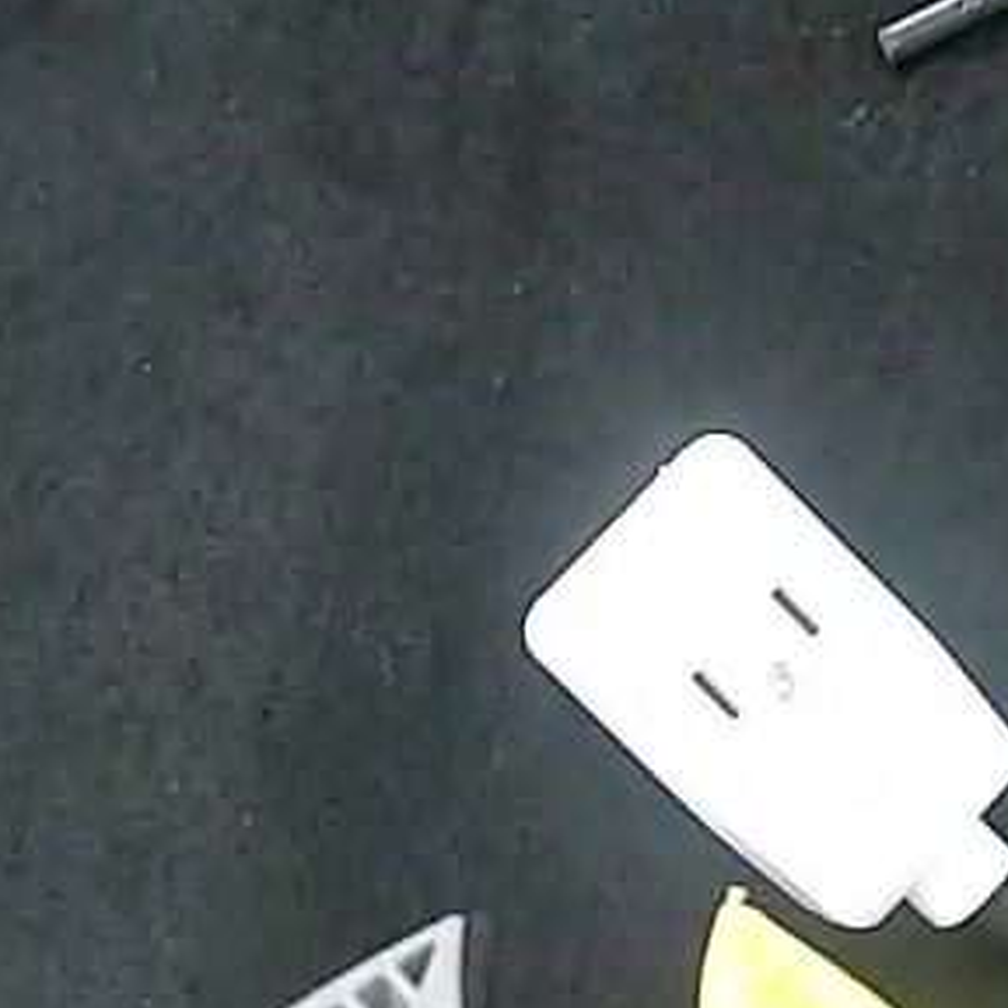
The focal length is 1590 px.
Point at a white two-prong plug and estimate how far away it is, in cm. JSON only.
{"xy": [719, 628], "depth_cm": 16.3}
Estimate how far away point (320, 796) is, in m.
0.180
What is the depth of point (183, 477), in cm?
18.4
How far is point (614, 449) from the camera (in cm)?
18.4
